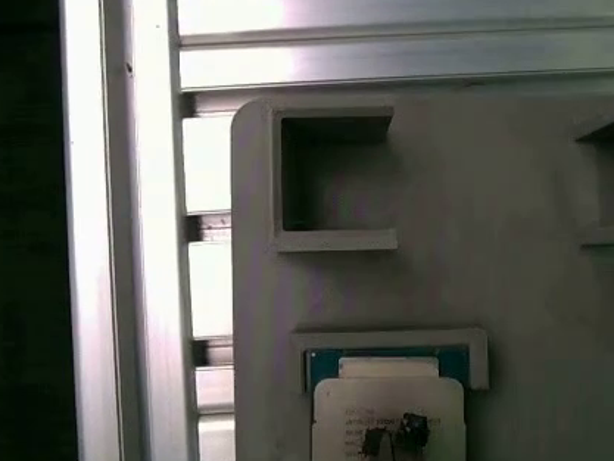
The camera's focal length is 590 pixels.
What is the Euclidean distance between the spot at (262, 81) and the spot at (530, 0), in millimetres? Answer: Around 92 millimetres, point to point.
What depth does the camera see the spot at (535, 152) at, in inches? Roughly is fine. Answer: About 7 inches.
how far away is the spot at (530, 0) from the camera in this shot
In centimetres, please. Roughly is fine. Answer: About 19 centimetres.
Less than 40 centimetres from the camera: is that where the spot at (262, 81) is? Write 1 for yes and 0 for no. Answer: 1
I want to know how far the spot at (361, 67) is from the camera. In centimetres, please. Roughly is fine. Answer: 19 centimetres.
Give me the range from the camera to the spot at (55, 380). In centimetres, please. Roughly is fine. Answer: That's 104 centimetres.
